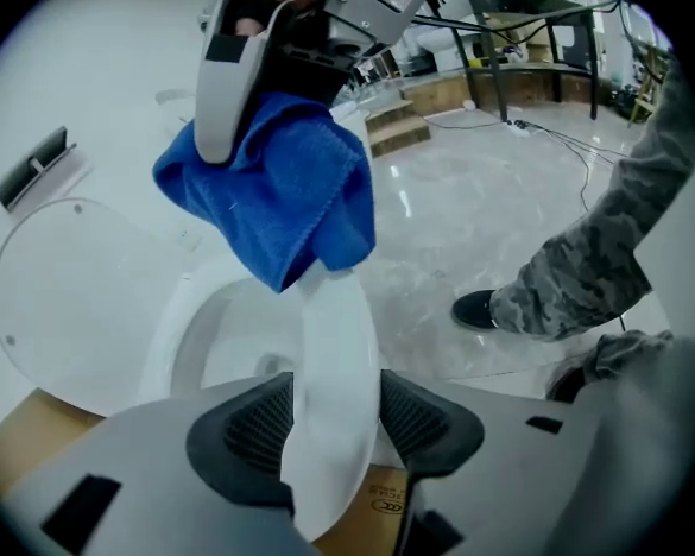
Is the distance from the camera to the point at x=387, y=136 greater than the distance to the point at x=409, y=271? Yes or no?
yes

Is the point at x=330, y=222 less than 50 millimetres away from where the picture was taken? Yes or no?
no

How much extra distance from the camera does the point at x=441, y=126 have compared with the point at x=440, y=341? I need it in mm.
556

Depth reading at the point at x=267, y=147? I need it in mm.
87

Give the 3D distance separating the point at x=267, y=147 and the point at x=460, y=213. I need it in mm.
719

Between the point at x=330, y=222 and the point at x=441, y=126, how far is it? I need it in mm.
1537

